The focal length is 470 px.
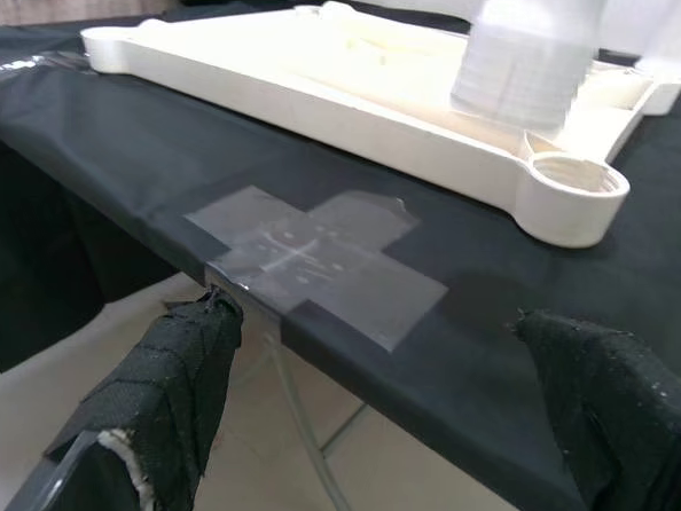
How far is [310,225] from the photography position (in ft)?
0.886

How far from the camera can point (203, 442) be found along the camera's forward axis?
8.0 cm

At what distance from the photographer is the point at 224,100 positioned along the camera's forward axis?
1.360ft

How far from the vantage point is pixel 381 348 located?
19.7cm

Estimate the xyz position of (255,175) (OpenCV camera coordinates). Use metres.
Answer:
(-0.057, -0.053, 0.315)

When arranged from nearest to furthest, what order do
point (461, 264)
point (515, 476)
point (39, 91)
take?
point (515, 476)
point (461, 264)
point (39, 91)

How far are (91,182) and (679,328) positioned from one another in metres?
0.347

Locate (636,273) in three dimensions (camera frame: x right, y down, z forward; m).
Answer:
(0.151, 0.009, 0.232)

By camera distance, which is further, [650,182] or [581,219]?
[650,182]

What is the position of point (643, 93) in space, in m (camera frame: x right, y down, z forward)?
(0.279, -0.149, 0.419)

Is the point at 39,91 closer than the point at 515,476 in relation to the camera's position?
No

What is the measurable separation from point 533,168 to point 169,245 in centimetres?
20.8

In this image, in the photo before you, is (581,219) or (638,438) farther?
(581,219)

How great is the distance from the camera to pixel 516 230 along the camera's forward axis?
0.265 meters

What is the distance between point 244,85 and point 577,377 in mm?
372

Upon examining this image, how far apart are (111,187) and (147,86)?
19.4 cm

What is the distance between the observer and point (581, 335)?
0.082 m

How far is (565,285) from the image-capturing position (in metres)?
0.223

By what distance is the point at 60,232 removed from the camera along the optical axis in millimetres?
855

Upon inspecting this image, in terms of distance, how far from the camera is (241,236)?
26.0 cm

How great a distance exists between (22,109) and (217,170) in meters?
0.212

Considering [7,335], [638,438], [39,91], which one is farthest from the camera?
[7,335]

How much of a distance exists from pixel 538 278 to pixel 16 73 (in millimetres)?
508
